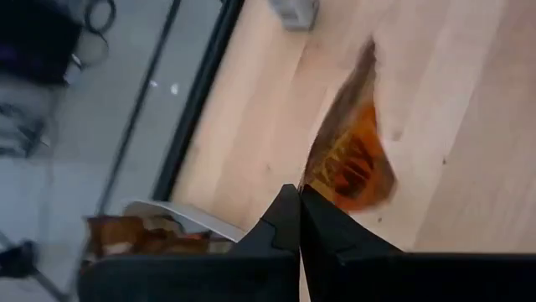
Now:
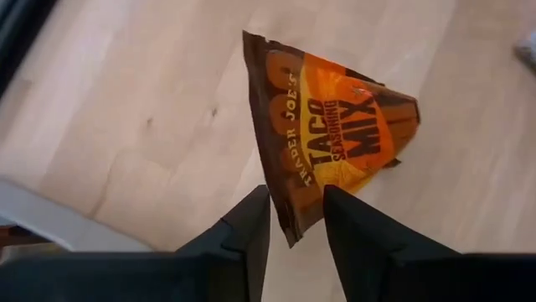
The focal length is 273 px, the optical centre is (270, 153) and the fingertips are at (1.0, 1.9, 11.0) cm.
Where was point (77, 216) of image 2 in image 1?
[231, 227]
